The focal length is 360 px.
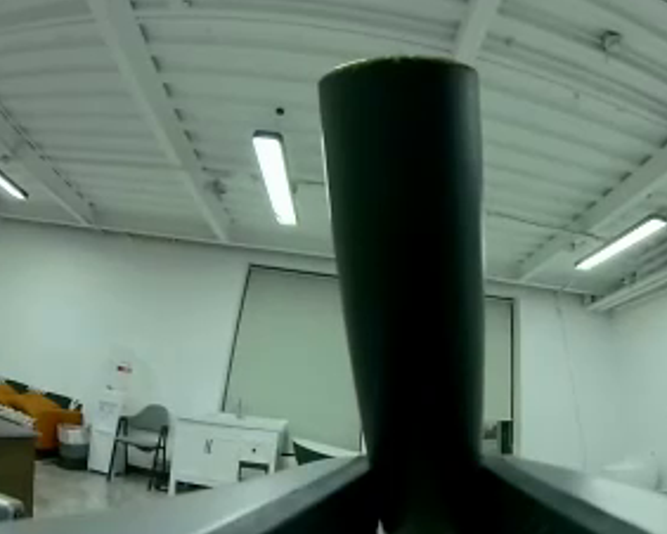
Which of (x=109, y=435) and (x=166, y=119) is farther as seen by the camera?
(x=109, y=435)

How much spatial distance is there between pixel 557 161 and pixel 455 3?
150.0 centimetres

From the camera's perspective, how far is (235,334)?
13.034 feet

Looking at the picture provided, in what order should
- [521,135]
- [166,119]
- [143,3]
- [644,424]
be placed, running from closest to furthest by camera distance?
[143,3] → [521,135] → [166,119] → [644,424]

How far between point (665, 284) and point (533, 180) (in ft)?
7.594

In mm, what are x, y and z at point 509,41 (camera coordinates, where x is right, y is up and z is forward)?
(889, 1252, 1591)

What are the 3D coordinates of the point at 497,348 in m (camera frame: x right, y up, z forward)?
(2.010, -1.032, 4.038)

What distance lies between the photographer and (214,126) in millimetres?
2694

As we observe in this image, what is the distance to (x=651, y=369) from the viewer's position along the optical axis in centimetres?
300.0

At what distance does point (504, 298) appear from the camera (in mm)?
4221

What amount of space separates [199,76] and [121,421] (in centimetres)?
317.5

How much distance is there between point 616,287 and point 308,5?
459.3 cm

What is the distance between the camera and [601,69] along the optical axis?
5.029 feet

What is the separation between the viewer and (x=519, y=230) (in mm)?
3350

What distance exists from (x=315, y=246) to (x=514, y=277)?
2.446 metres

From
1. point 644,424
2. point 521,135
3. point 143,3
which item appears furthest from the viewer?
point 644,424

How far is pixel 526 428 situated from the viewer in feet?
11.561

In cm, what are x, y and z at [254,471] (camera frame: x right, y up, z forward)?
(-77.9, -181.6, 302.2)

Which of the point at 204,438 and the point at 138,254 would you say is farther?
the point at 138,254

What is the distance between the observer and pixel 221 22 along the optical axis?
1.845 m

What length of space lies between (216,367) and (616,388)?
4918 millimetres

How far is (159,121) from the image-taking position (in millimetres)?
2456
